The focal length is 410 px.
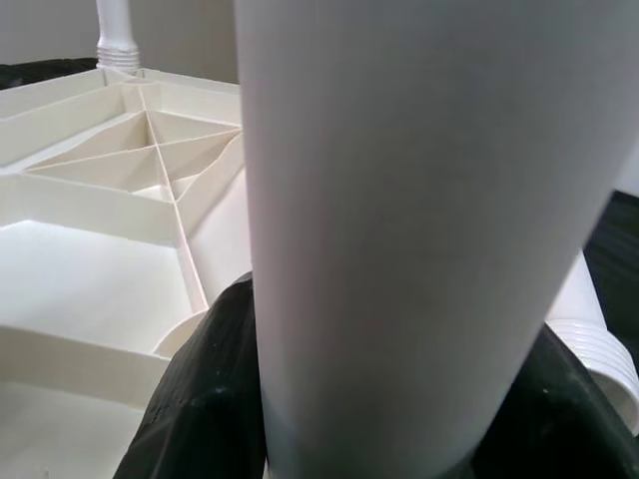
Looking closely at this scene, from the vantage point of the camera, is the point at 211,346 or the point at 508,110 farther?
the point at 211,346

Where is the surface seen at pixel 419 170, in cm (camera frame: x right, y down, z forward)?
(1.0, -0.7, 4.2)

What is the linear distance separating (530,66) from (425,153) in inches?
0.47

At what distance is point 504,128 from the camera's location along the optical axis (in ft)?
0.130

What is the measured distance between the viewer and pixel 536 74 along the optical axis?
1.49 inches

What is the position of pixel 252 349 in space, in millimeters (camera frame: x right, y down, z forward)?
(-10, 17, 60)

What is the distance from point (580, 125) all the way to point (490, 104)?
0.036 feet

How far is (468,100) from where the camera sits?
0.038 m

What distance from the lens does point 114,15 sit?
0.489 m

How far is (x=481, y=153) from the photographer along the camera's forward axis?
0.134ft

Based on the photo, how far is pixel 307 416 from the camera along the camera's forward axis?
54 millimetres

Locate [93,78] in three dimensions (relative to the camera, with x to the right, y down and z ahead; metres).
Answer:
(-0.253, -0.173, 0.449)

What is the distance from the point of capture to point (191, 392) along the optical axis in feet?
0.180

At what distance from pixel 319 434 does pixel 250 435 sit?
0.035 ft

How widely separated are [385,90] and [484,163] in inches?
0.49

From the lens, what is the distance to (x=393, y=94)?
39 mm

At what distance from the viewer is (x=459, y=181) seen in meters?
0.042

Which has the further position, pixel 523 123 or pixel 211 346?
pixel 211 346
